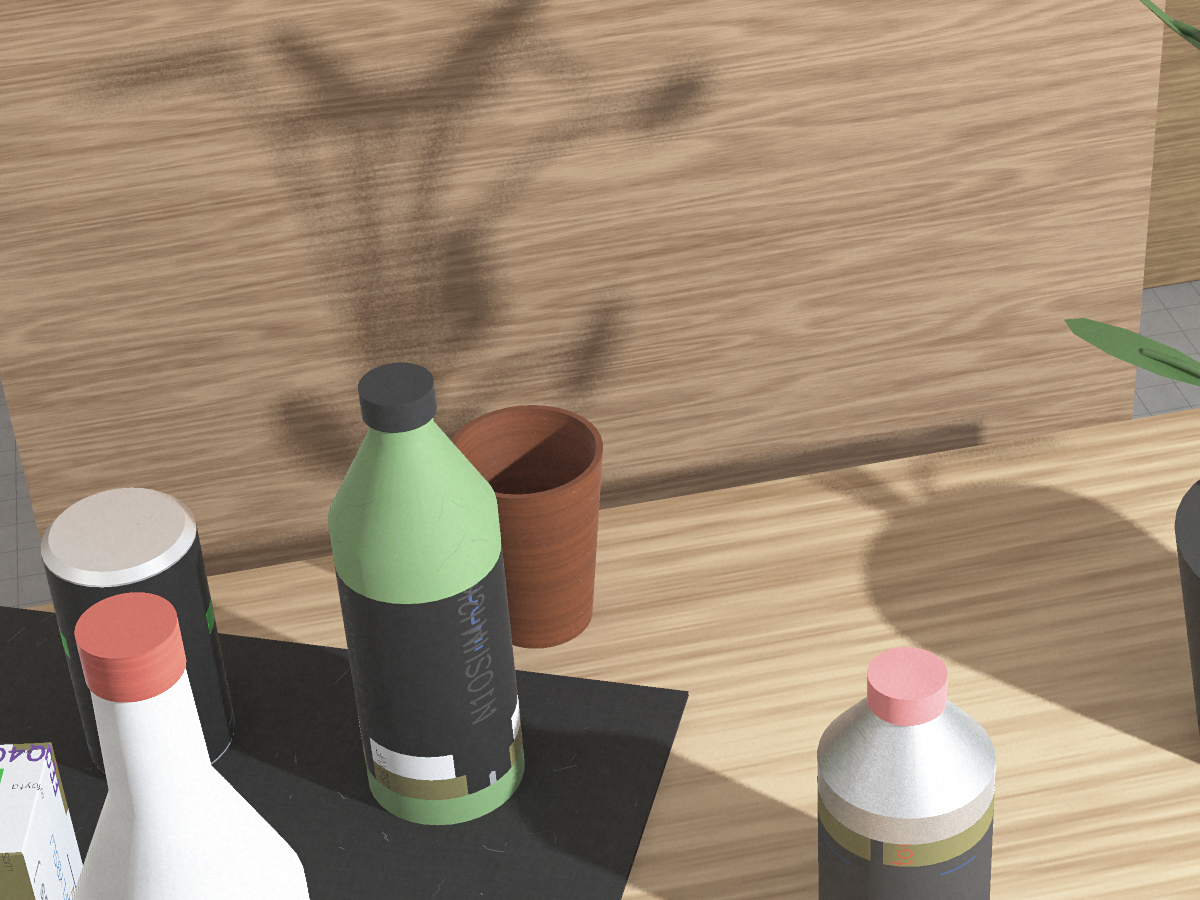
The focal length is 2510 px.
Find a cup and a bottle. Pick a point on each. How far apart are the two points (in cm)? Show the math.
Cup: at (544, 520), depth ≈ 112.1 cm
Bottle: at (905, 790), depth ≈ 93.8 cm
Gap in the image plane ≈ 16.9 cm
Depth gap = 112.1 - 93.8 = 18.3 cm
Straight-line distance = sqrt(gap in the image plane^2 + depth gap^2) = sqrt(16.9^2 + 18.3^2) = 24.9 cm
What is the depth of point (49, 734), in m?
1.144
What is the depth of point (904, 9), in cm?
150.9
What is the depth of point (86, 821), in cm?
109.6
